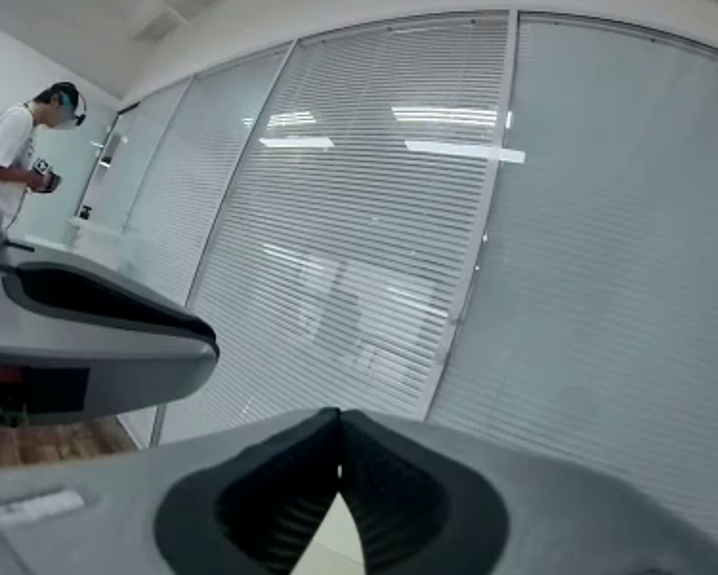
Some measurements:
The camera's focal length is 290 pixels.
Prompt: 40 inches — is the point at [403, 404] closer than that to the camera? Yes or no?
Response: Yes.

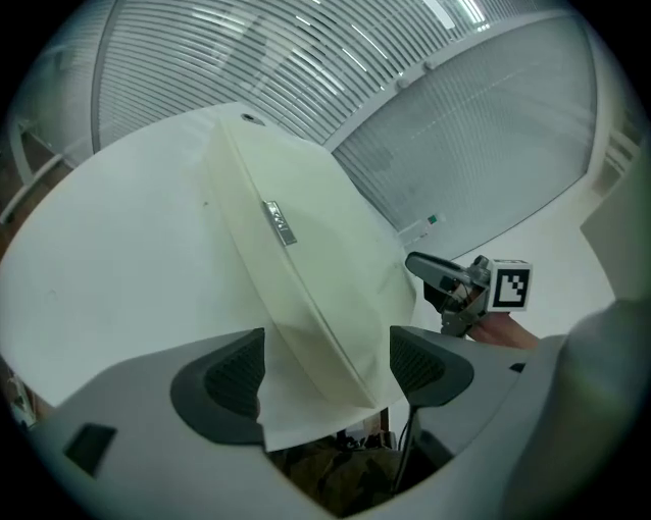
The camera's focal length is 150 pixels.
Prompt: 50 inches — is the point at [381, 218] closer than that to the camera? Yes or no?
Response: Yes.

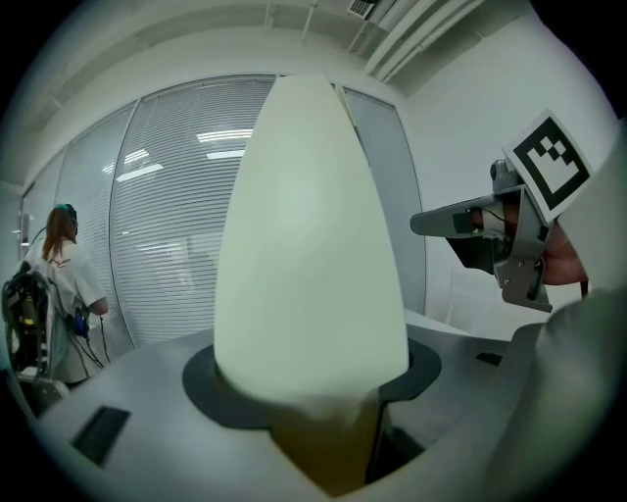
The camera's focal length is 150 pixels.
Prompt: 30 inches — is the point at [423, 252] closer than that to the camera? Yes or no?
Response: No.

